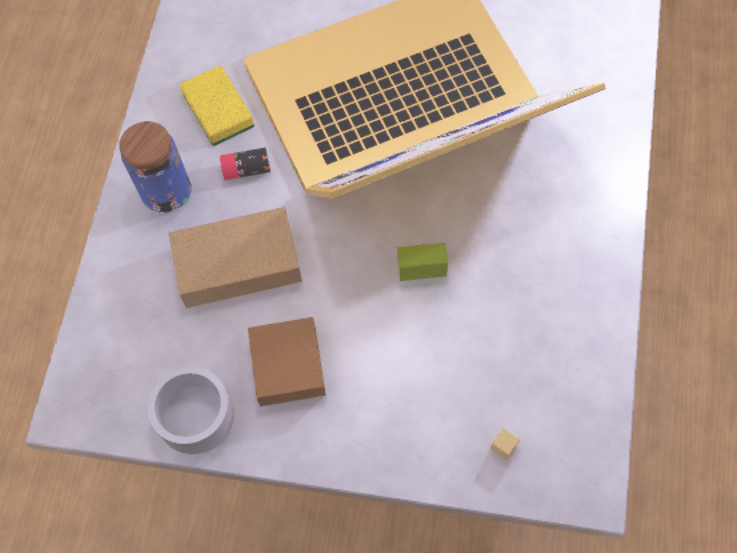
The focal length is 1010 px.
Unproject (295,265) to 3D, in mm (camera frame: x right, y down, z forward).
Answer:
(-90, -13, 1232)

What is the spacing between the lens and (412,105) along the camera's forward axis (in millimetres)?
1358

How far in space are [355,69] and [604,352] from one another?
0.512m

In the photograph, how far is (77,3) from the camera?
2.298m

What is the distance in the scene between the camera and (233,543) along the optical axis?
1.789 metres

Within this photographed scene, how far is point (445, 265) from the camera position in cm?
123.5

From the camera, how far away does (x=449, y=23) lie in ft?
4.634

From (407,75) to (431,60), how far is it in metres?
0.041

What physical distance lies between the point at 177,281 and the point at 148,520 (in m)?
0.744

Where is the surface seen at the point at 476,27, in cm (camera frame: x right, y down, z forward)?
(15.1, -34.8, 140.8)

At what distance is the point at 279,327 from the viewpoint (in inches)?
47.59

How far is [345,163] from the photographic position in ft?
4.345

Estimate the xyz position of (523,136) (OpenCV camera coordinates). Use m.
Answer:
(0.207, -0.187, 1.347)

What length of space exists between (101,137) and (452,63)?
1022 millimetres

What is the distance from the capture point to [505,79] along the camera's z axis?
4.498 ft

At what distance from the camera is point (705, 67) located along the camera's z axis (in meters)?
2.176

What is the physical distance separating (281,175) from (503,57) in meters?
0.347
